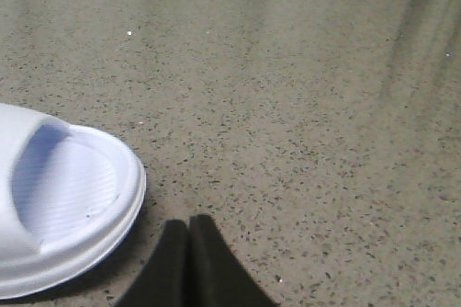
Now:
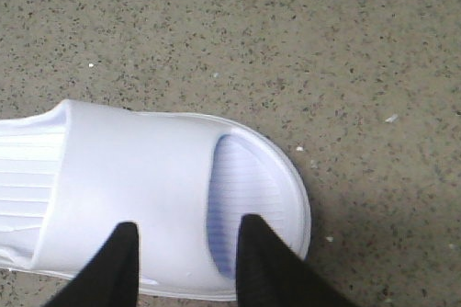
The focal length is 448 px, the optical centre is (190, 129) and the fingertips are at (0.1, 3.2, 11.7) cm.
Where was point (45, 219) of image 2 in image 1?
out of view
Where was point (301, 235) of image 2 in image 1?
[130, 203]
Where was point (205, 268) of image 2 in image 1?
[0, 212]
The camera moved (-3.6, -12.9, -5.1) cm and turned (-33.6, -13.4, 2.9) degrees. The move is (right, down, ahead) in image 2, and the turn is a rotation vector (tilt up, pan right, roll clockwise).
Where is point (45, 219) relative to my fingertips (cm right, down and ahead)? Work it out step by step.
Match in image 1: out of view, so can't triangulate
Estimated depth ≈ 21.0 cm
Right of the camera = (x - centre x) * depth / focal length = (45 - 190) * 21.0 / 448 = -6.8 cm
Down from the camera = (y - centre y) * depth / focal length = (219 - 129) * 21.0 / 448 = 4.2 cm
From the fingertips = (right, down, depth) - fingertips = (-6.8, 4.2, 21.0) - (0.1, 3.2, 11.7) = (-6.9, 1.0, 9.3) cm
Between the fingers? no
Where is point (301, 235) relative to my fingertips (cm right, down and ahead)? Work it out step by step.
Match in image 1: (130, 203)
Lens distortion: small
Without the rotation = (130, 203) rotated by (33.6, 13.4, -2.9) degrees = (235, -73)
Disparity in y = -73 - 235 = -308 px
Pixels from centre = -73 - 129 = -202 px
Depth = (focal length * move down - pixels from centre * move ahead) / disparity = (448 * (-12.9) - (-202) * (-5.1)) / (-308) = (-5779.2 - 1030.2) / (-308) = -6809.4 / (-308) = 22.1 cm
Right of the camera = (x - centre x) * depth / focal length = (301 - 190) * 22.1 / 448 = 5.5 cm
Down from the camera = (y - centre y) * depth / focal length = (235 - 129) * 22.1 / 448 = 5.2 cm
From the fingertips = (right, down, depth) - fingertips = (5.5, 5.2, 22.1) - (0.1, 3.2, 11.7) = (5.4, 2.0, 10.4) cm
Between the fingers? no
